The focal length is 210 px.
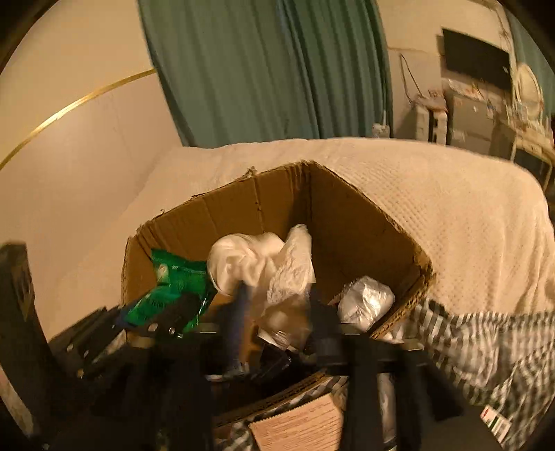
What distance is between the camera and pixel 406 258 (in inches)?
7.03

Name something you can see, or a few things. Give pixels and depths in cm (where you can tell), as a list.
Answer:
- silver foil packet (364, 302): 16.0 cm
- blurred green packet (177, 288)
- checked cloth (486, 347)
- open cardboard box (347, 222): 25.8 cm
- printed slip (302, 427)

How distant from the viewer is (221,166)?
60.6cm

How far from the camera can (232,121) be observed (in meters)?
1.221

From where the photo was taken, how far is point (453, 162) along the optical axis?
0.340 meters

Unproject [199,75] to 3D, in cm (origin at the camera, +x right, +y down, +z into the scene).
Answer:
(-43.5, -87.6, 89.5)

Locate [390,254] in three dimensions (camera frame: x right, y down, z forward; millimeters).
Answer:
(116, 22, 200)

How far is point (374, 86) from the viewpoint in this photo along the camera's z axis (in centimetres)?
155.8

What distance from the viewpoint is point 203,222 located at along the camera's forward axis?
270 millimetres

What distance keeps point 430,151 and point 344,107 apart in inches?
74.39

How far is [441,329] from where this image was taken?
18.9 centimetres

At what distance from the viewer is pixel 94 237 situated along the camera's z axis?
1.980 feet

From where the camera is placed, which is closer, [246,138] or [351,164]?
[351,164]

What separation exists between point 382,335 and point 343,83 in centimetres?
228.8

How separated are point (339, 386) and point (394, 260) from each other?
0.159m

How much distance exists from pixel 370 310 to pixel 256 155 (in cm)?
53.3

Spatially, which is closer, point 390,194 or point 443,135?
point 390,194

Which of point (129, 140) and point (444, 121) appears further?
point (444, 121)
